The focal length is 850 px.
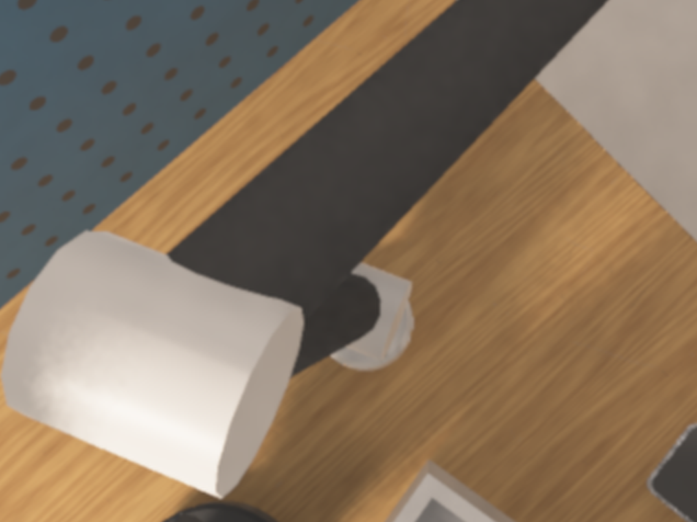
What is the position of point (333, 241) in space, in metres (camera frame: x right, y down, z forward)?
(-0.004, -0.006, 0.266)

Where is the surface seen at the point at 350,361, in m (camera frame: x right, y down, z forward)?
(0.002, 0.079, 0.666)

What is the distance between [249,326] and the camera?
0.751 ft

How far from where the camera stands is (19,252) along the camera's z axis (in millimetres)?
686

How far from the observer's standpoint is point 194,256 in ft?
0.822

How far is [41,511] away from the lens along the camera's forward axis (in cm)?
70.1

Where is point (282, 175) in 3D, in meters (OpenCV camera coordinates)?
(-0.021, -0.027, 0.271)

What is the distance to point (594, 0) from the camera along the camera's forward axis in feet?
1.183

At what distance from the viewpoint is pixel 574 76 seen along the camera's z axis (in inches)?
59.48

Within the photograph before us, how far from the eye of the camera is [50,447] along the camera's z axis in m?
0.710

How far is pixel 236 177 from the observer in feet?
2.432

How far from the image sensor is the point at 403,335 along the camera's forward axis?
26.21 inches
